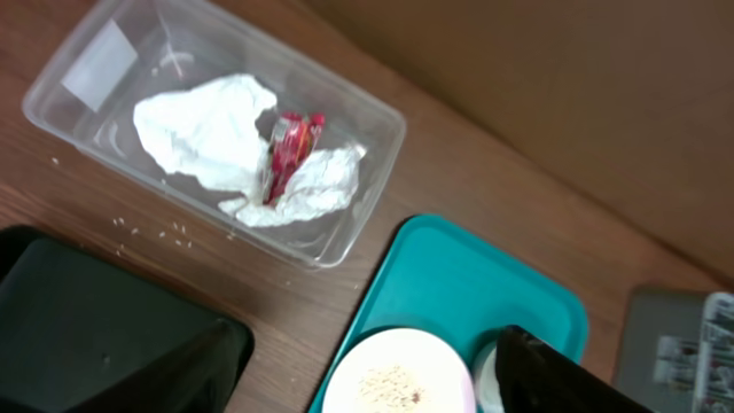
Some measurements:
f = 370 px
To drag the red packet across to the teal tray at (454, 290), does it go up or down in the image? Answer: down
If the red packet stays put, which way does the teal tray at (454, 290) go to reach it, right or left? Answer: left
